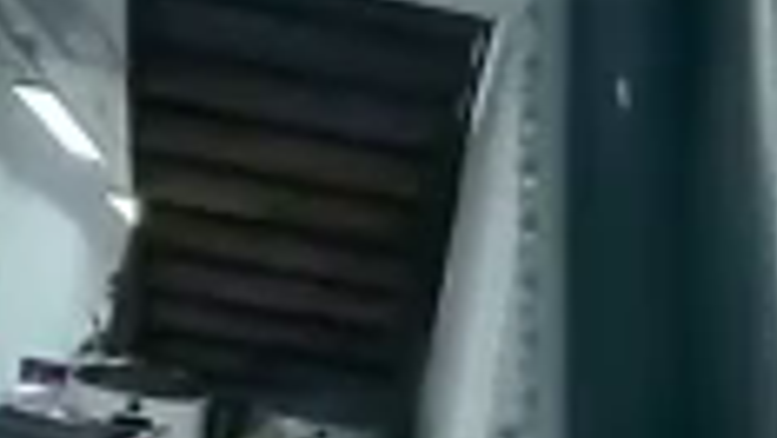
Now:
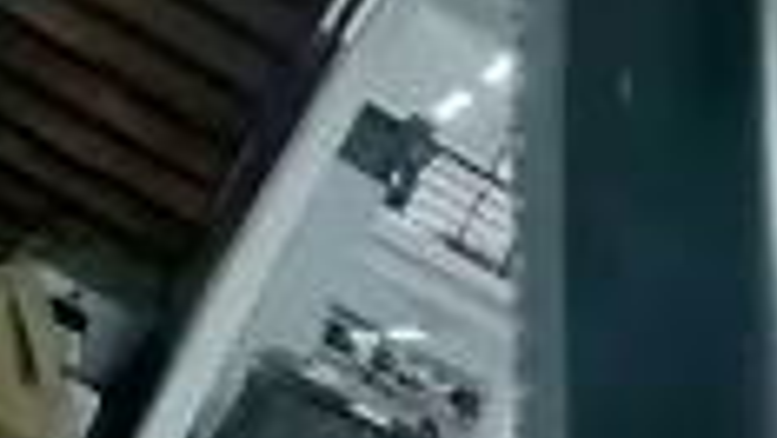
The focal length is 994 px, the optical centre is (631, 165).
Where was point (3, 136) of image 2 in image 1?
[196, 311]
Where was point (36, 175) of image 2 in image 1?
[239, 336]
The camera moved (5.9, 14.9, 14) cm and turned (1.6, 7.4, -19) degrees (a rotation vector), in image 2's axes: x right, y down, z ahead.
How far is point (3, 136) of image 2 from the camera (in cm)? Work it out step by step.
Same point in image 1: (196, 311)
Lens distortion: too large to triangulate
Depth ≈ 386.2 cm
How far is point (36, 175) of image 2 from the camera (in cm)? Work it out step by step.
Same point in image 1: (239, 336)
Lens distortion: too large to triangulate
Depth ≈ 395.6 cm
